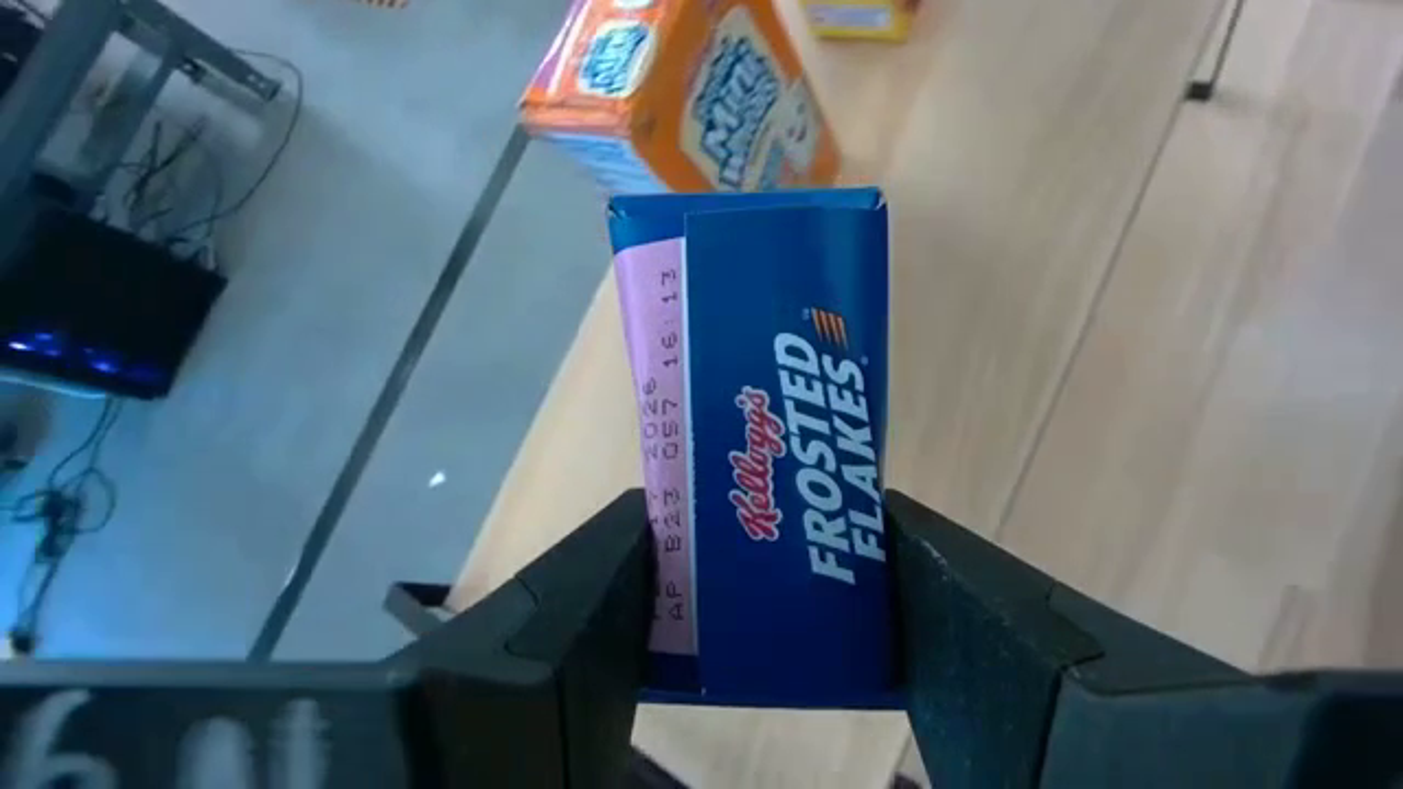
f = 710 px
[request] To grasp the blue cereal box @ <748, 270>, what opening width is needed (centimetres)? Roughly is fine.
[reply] about 3 cm
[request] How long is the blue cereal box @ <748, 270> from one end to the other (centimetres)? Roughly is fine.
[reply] about 7 cm
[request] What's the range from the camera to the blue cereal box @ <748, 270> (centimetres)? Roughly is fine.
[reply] about 9 cm
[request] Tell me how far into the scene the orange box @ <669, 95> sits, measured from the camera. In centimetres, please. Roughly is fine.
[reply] about 20 cm
